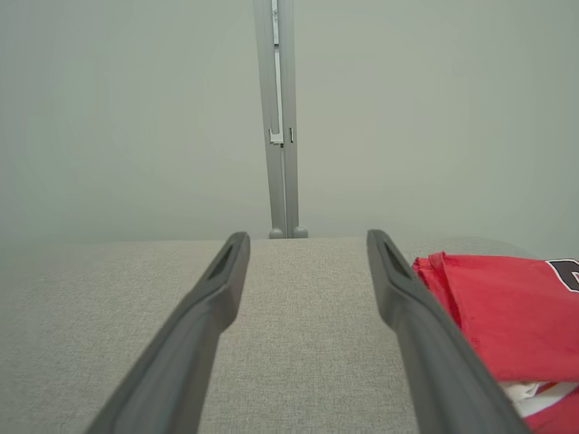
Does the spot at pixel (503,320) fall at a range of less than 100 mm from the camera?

No.

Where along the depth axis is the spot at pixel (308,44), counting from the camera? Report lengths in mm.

627 mm.

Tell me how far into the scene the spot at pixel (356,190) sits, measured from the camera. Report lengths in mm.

750 mm.

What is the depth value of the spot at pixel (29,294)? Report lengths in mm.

372 mm.

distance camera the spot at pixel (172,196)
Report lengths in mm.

773 mm.

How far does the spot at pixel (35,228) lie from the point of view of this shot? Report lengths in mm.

831 mm.

